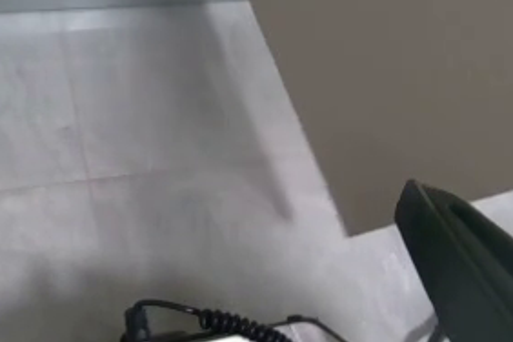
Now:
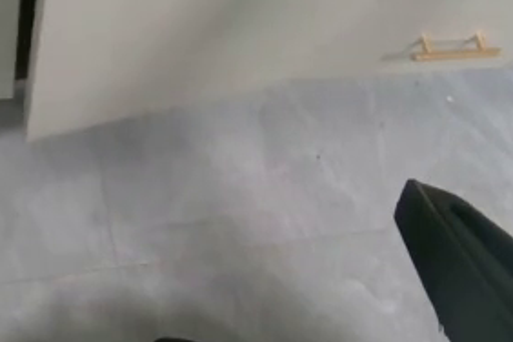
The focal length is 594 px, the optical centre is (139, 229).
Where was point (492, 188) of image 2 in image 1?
hidden
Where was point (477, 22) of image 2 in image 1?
out of view
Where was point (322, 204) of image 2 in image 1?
[292, 121]
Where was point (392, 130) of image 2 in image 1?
hidden
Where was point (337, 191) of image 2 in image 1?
hidden
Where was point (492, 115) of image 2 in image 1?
hidden
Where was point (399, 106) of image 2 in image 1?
hidden
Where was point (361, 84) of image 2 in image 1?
hidden
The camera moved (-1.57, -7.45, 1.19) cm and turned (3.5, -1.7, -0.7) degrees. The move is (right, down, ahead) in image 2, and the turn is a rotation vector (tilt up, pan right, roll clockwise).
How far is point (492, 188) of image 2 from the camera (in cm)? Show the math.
In image 1: hidden, so can't triangulate
Depth ≈ 106.2 cm
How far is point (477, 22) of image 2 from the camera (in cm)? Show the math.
In image 1: out of view, so can't triangulate
Depth ≈ 82.1 cm
